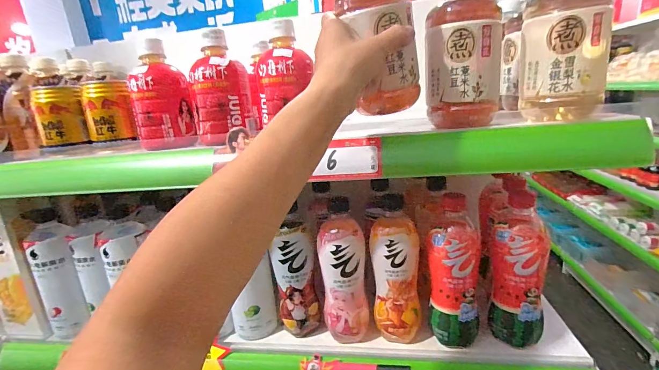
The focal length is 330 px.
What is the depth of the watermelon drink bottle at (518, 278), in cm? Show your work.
Endpoints: (523, 189), (516, 347)
True size: about 20.8 cm
Size in the image = sqrt((523 - 516)^2 + (347 - 189)^2) = 158 px
Distance from the camera = focal length * true size / size in the image = 330 * 20.8 / 158 = 43.4 cm
